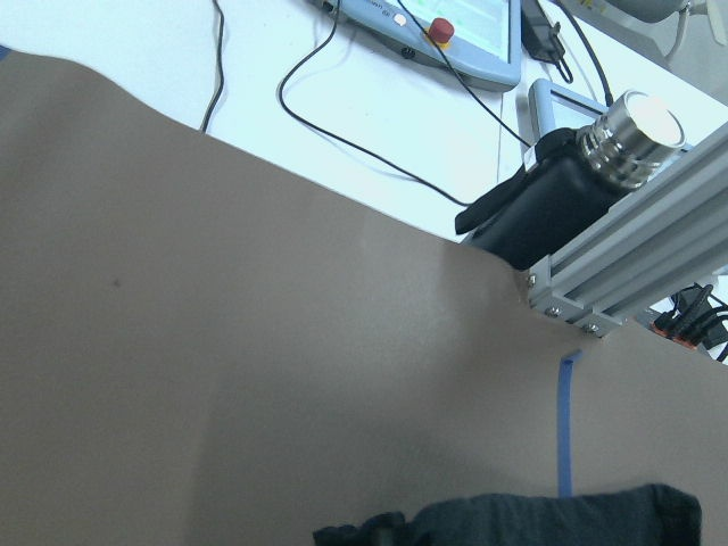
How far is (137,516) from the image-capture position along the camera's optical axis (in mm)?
224

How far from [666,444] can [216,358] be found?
31.0cm

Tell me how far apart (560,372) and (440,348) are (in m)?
0.092

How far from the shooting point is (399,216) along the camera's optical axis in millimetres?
520

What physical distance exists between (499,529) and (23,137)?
1.096ft

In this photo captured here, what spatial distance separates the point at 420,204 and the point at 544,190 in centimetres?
19.2

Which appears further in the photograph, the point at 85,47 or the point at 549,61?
the point at 549,61

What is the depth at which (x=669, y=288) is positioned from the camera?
1.073ft

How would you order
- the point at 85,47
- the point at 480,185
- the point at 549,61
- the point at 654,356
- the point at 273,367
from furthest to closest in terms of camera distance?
the point at 549,61 → the point at 480,185 → the point at 85,47 → the point at 654,356 → the point at 273,367

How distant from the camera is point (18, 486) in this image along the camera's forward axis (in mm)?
213

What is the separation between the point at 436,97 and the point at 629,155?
0.352 m

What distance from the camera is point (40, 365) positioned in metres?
0.237

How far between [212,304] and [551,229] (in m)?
0.235

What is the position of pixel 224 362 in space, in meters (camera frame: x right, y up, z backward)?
(-0.072, -0.044, -0.271)

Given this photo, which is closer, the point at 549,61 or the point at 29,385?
the point at 29,385

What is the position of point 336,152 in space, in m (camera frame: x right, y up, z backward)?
(-0.028, 0.123, -0.528)

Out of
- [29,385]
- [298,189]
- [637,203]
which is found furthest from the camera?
[298,189]

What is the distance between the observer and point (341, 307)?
315mm

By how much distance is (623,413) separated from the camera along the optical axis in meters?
0.365

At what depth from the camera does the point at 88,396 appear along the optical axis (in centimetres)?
23.9

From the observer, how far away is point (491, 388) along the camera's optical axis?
0.330m

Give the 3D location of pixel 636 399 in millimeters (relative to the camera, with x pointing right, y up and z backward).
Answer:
(193, -88, -376)

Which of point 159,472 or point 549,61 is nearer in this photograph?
point 159,472
